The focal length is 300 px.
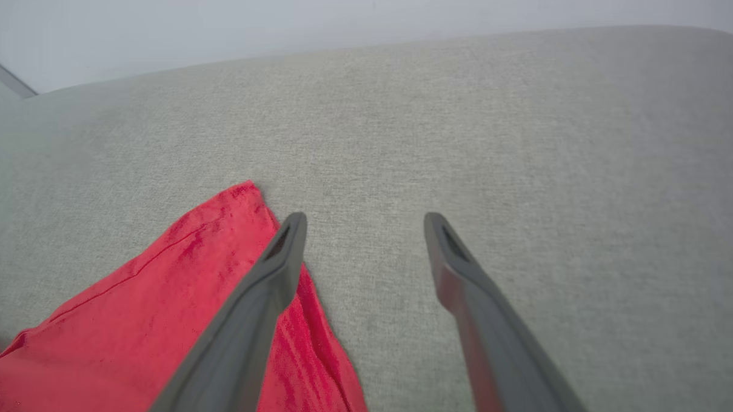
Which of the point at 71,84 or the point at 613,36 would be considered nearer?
the point at 613,36

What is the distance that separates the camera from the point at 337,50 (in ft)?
1.152

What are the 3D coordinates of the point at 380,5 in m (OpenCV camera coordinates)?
(0.021, -0.309, 0.447)

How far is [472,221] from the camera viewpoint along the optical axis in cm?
18.5

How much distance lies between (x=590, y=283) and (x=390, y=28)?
46.5 centimetres

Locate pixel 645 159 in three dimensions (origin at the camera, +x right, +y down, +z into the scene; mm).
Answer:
(185, -31, 191)

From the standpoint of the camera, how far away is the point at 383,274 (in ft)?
0.577

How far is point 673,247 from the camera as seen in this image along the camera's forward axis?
6.30 inches

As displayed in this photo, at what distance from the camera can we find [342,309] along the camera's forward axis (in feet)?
0.558

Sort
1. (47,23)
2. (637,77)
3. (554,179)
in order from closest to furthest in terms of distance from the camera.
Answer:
(554,179), (637,77), (47,23)

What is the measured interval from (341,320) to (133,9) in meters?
0.672

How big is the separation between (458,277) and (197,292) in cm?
17.6

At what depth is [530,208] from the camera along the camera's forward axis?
18.4 cm

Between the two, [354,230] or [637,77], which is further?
[637,77]

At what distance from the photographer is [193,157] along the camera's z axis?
10.24 inches

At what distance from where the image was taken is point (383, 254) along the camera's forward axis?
0.598ft

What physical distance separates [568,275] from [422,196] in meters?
0.094

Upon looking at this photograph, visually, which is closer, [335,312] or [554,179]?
[335,312]

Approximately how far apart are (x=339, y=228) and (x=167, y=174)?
174 mm

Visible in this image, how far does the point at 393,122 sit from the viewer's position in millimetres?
242

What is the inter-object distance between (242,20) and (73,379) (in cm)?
53.8

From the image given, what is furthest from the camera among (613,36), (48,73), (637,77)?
(48,73)

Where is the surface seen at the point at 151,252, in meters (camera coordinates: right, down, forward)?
(-0.157, 0.034, 0.209)
